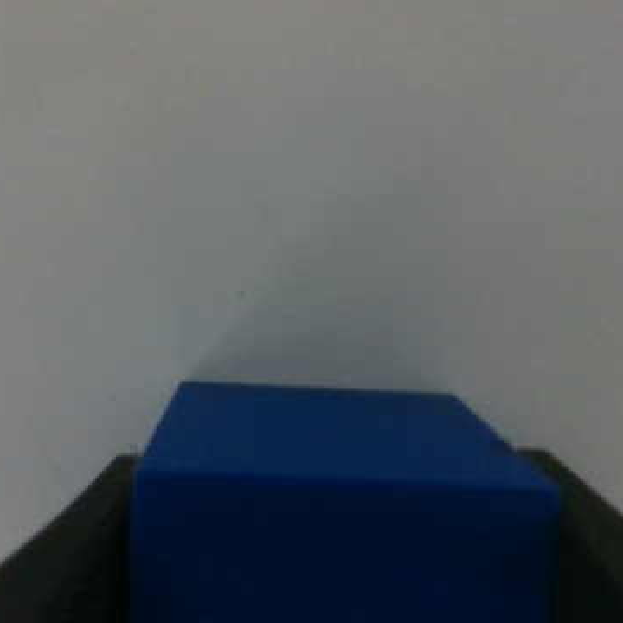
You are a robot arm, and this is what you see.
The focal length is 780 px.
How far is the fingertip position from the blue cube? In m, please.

0.024 m

